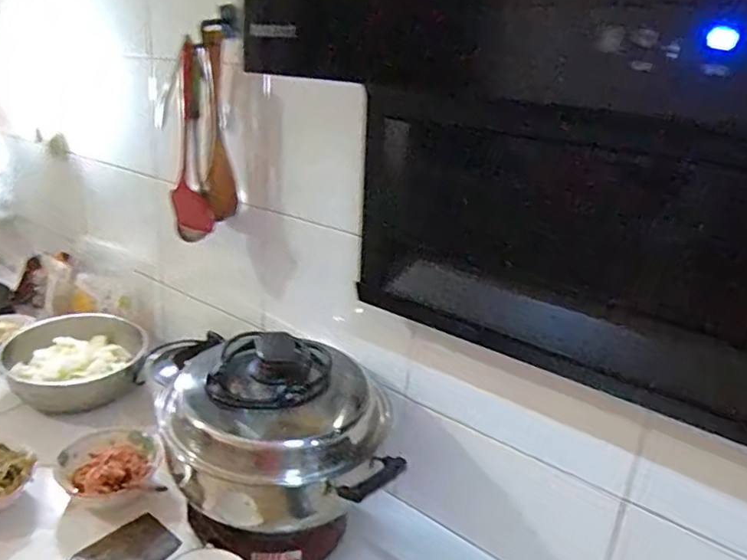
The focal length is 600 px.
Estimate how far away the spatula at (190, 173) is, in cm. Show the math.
Edges: (184, 40), (201, 239)
Actual size: about 35.9 cm
Apparent size = sqrt((201 - 184)^2 + (239 - 40)^2) = 200 px
Depth = focal length * actual size / apparent size = 600 * 35.9 / 200 = 107.7 cm
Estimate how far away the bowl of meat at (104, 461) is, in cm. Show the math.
Edges: (55, 466), (158, 466)
Actual size: about 18.3 cm
Apparent size = 158 - 55 = 103 px
Depth = focal length * actual size / apparent size = 600 * 18.3 / 103 = 106.6 cm
